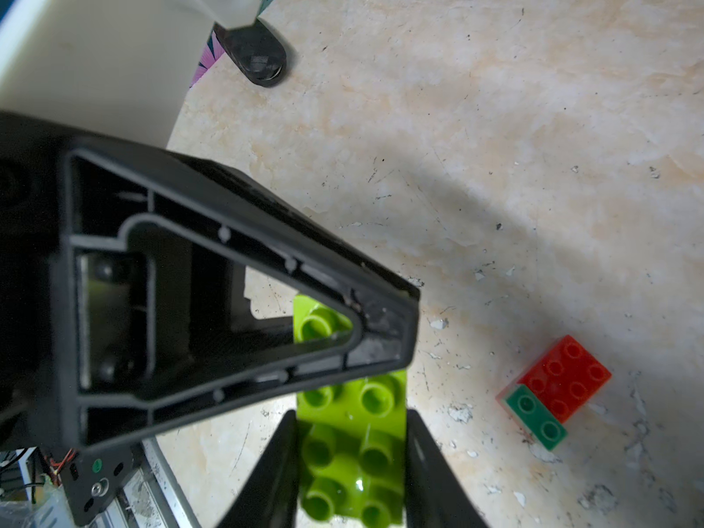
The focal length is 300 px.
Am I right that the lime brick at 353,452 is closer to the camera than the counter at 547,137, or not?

yes

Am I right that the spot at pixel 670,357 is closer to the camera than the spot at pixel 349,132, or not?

yes

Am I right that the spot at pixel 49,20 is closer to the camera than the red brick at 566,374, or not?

yes

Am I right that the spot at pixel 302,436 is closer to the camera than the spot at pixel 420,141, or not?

yes

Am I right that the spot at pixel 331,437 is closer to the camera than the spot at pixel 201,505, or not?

yes

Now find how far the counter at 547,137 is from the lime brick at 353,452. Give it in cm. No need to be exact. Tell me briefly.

31 cm or so.

